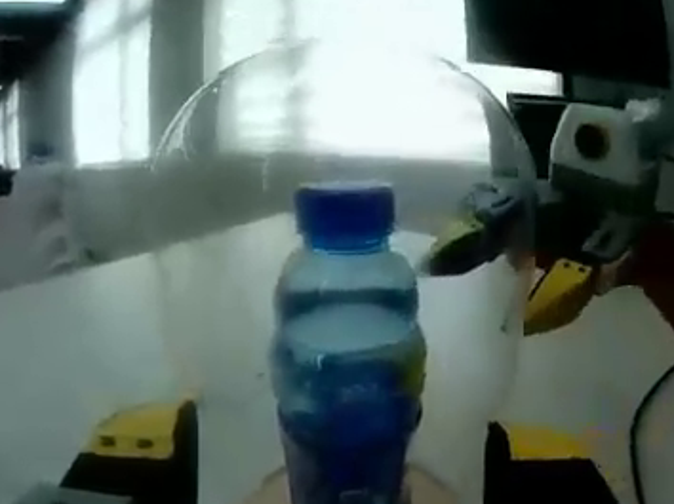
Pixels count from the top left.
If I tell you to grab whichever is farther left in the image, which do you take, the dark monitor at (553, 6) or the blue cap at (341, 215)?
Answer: the blue cap
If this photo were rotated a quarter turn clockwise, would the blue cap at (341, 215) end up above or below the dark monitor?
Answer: above
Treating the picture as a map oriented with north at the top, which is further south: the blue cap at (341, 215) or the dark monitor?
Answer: the blue cap
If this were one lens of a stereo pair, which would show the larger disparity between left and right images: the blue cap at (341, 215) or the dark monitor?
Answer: the blue cap
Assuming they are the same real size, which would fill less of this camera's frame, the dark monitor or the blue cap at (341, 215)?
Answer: the dark monitor
